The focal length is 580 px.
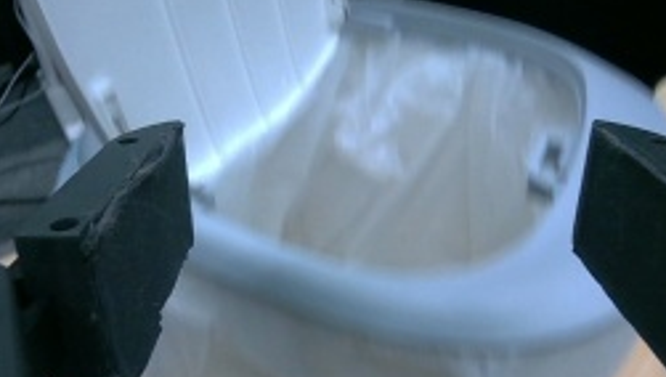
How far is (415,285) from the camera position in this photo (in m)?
0.16

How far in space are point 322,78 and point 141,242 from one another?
0.719 ft

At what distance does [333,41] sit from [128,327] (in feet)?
0.78

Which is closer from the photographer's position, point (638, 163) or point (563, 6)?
point (638, 163)

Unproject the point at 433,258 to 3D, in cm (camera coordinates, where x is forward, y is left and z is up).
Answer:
(35.0, -6.1, -4.3)

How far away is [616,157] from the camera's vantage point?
92 millimetres

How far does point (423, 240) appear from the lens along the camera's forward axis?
1.123ft

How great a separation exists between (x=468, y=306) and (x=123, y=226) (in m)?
0.10

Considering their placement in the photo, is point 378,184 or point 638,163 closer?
point 638,163

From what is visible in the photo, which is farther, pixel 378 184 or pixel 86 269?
pixel 378 184

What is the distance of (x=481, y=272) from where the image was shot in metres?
0.16

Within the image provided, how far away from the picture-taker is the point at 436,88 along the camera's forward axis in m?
0.29

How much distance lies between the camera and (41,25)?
0.16 m

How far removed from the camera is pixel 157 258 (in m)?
0.09

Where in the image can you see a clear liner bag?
(420, 163)

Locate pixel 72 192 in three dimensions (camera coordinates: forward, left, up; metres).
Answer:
(0.081, 0.036, -0.001)

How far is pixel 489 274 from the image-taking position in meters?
0.16

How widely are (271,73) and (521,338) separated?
16.1 centimetres
